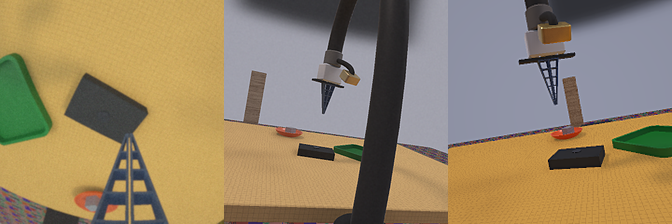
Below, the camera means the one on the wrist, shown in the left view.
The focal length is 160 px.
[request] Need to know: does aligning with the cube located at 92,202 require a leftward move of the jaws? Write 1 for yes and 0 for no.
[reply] 1
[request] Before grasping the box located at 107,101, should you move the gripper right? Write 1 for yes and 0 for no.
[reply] 0
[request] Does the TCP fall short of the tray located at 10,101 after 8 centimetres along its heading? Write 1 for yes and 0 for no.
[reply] 1
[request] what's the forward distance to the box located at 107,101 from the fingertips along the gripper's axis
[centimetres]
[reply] I'd say 12 centimetres.
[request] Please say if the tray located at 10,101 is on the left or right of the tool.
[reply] Hmm, left.
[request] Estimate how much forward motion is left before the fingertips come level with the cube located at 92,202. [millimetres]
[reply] The cube located at 92,202: 108 millimetres.
